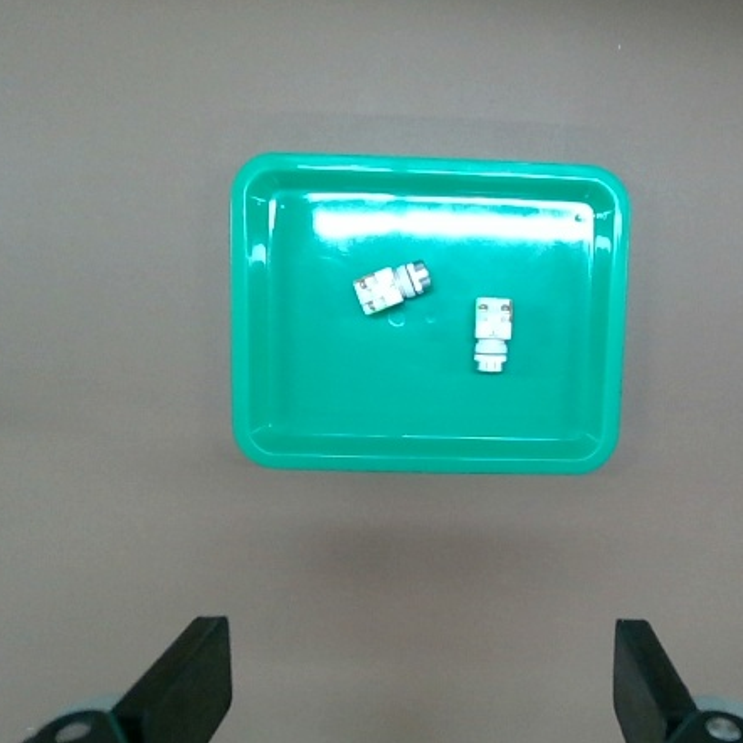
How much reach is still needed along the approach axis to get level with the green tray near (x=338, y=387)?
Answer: 42.2 cm.
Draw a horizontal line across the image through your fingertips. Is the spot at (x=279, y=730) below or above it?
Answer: Below.
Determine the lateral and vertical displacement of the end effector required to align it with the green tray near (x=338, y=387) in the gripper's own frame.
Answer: 10.4 cm left; 2.5 cm up.
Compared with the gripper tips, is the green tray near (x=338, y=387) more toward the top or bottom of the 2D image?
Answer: Top.
